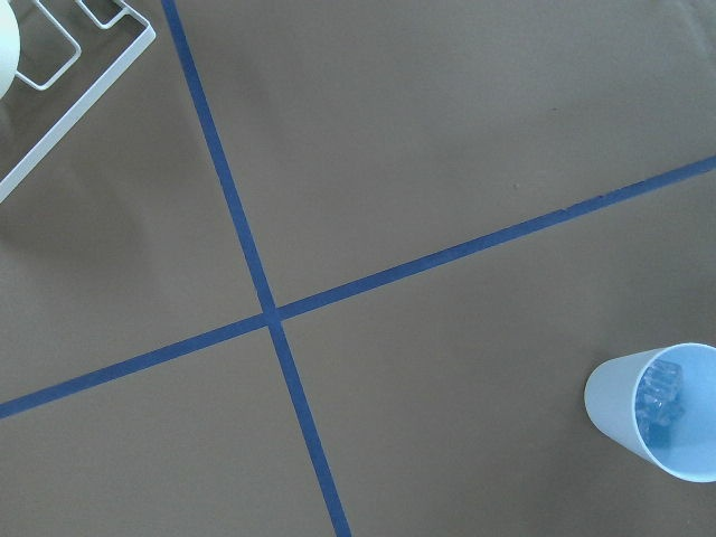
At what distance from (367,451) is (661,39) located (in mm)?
398

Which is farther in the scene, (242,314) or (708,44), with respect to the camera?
(708,44)

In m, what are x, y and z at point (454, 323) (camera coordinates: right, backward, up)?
(0.071, -0.382, -0.038)

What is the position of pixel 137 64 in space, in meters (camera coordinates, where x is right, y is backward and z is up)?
(-0.170, -0.399, 0.159)

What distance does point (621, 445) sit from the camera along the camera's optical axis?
1.227ft

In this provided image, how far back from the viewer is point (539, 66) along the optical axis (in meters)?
0.411

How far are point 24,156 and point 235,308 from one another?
19.5 cm

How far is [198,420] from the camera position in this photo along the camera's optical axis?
367 mm

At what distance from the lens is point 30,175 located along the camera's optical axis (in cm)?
38.6

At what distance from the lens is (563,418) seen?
0.375 meters

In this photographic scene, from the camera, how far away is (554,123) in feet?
1.329

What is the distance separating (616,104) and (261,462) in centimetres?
38.2

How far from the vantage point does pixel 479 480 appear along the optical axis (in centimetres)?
36.8

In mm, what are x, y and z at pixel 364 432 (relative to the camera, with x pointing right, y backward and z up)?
(4, -369, -114)

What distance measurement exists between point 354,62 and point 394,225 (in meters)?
0.134

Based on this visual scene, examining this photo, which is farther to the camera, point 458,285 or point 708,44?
point 708,44

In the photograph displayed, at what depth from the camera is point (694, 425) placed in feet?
1.114

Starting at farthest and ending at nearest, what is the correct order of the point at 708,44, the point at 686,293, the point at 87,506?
the point at 708,44, the point at 686,293, the point at 87,506

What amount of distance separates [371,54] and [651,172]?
23.6 centimetres

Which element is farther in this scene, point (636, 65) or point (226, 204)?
point (636, 65)

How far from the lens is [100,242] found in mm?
381

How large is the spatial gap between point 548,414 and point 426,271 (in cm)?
13.5

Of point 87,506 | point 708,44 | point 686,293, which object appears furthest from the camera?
point 708,44
